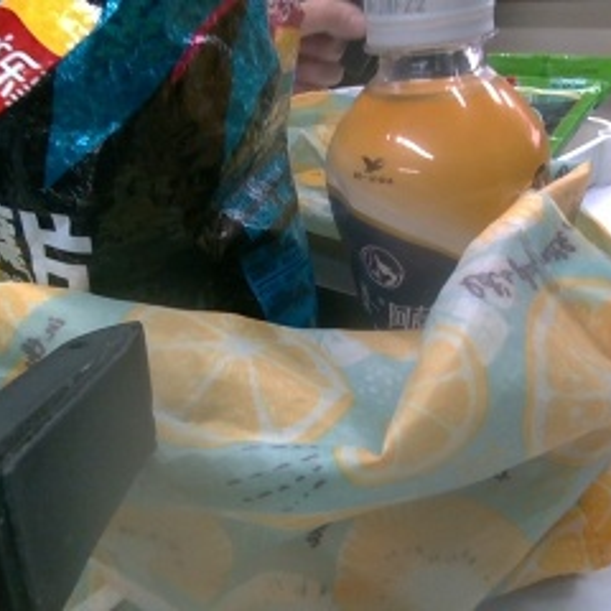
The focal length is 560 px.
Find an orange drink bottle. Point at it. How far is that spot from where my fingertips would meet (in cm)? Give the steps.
Where the fingertips would meet: at (407, 337), depth ~ 11.2 cm
Orange drink bottle: at (436, 166), depth ~ 12.8 cm
Forward = object depth - fingertip depth = 12.8 - 11.2 = 1.6 cm
Right of the fingertips ~ 0.8 cm
Down from the fingertips ~ -3.9 cm
Total distance = sqrt(forward**2 + right**2 + down**2) = sqrt(1.6**2 + 0.8**2 + (-3.9)**2) = 4.3 cm
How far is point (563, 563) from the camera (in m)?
0.149
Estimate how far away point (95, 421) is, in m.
0.064
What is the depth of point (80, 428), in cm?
6.1
